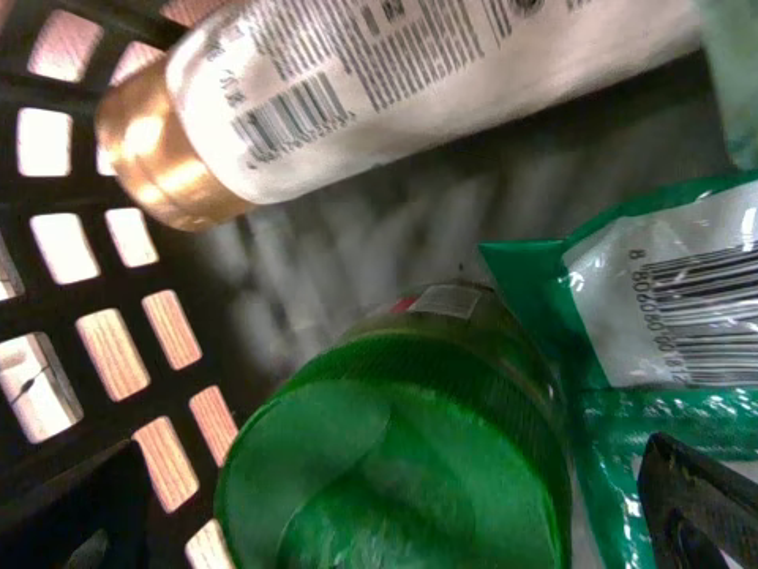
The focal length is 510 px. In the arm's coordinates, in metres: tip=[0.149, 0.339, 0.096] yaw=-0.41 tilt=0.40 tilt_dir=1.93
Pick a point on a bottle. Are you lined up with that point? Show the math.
Bottle: at (307, 89)
Where the gripper would land: (393, 466)
Gap right in the picture: about -0.030 m
Gap up in the picture: about 0.073 m
Picture right, in the arm's axes = (cos(yaw), sin(yaw)) = (cos(-0.41), sin(-0.41)) = (0.917, -0.399)
Picture up, in the arm's axes = (-sin(yaw), cos(yaw)) = (0.399, 0.917)
Move = gap right * picture right + gap up * picture up = -0.030 * (0.917, -0.399) + 0.073 * (0.399, 0.917) = (0.002, 0.079) m
Target = tip + move = (0.149, 0.339) + (0.002, 0.079) = (0.151, 0.418) m
Distance to move = sqrt(0.002^2 + 0.079^2) = 0.079 m
Lined up (within 0.02 m)? 0.079 >= 0.02, so no
